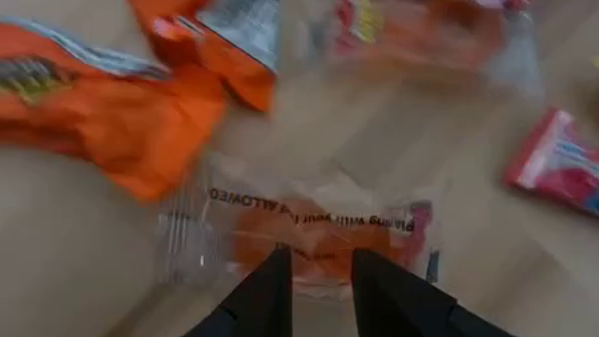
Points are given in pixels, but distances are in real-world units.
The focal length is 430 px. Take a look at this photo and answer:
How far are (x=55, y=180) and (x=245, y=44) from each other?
65 mm

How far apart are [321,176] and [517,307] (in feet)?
0.212

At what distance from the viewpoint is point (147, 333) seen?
0.350ft

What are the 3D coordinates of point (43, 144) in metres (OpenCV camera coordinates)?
(-0.070, -0.007, 0.114)

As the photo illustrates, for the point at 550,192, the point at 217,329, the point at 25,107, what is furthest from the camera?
the point at 550,192

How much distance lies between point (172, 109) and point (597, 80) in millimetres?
130

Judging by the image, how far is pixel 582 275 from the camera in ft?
0.404

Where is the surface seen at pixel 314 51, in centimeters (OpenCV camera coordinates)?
(0.4, -3.4, 12.9)

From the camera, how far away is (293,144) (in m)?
0.125

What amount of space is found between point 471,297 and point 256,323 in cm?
7.6

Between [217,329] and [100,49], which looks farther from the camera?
[100,49]

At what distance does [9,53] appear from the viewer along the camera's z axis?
106 mm

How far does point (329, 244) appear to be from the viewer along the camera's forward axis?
115 mm

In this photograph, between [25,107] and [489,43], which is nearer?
[25,107]

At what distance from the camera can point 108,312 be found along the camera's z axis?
0.352 ft

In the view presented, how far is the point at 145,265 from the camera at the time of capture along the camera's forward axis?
11.1 centimetres

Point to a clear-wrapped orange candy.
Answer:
[314,224]

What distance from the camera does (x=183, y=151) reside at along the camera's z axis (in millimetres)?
108
